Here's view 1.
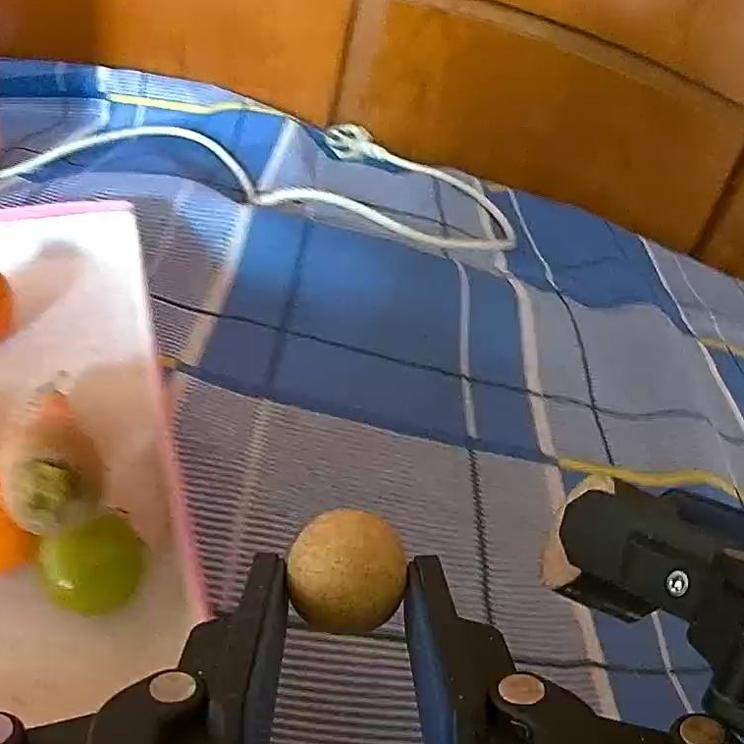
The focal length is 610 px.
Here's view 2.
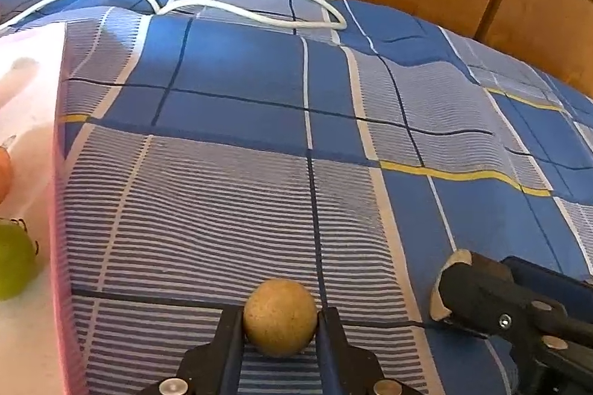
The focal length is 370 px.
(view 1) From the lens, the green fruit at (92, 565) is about 152 mm away.
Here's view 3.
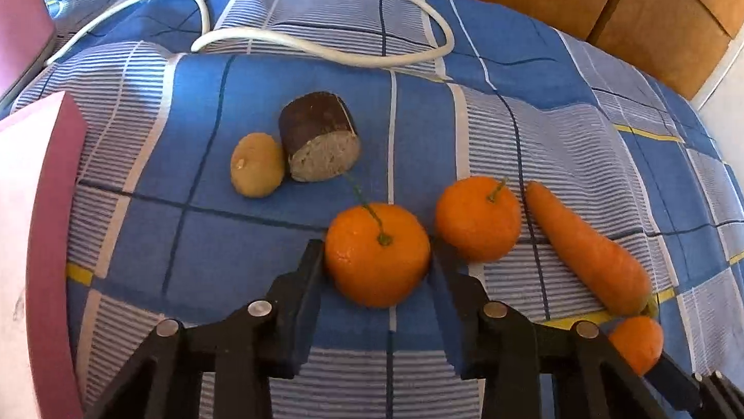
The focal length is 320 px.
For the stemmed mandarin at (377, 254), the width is 38 mm.
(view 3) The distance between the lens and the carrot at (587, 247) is 130 mm.
